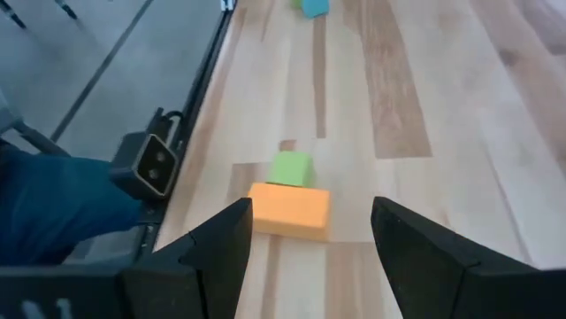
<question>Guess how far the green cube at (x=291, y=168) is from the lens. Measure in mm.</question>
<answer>225 millimeters</answer>
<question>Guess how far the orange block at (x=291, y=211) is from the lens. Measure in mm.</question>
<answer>205 millimeters</answer>
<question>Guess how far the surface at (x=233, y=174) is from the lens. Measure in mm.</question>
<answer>270 millimeters</answer>
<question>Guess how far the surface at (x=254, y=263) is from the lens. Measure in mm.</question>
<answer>218 millimeters</answer>
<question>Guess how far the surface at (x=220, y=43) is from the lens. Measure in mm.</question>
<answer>399 millimeters</answer>
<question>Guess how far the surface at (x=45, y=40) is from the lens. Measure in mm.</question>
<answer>2493 millimeters</answer>
